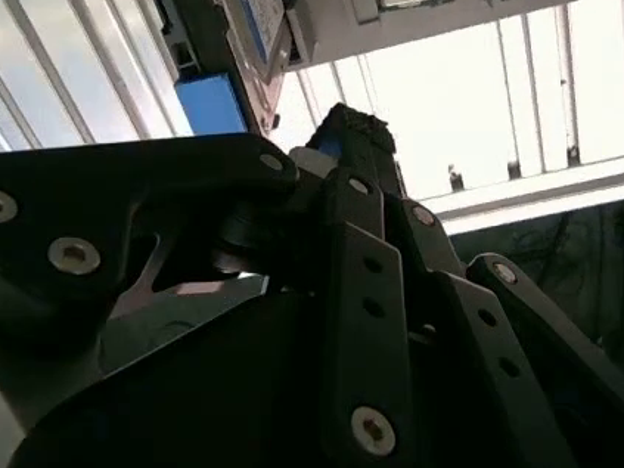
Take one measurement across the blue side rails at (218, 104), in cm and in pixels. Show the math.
Physical size: about 2.0 cm
Opposite edges: (186, 115), (237, 98)
Apparent size = sqrt((237 - 186)^2 + (115 - 98)^2) = 54 px
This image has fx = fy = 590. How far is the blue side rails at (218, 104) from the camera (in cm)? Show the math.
Distance from the camera = focal length * physical size / apparent size = 590 * 2.0 / 54 = 21.9 cm
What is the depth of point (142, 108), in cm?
39.4
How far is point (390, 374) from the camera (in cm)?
7.6
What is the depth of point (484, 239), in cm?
145.3
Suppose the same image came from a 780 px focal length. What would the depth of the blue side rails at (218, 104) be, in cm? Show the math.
Distance from the camera = focal length * physical size / apparent size = 780 * 2.0 / 54 = 28.9 cm
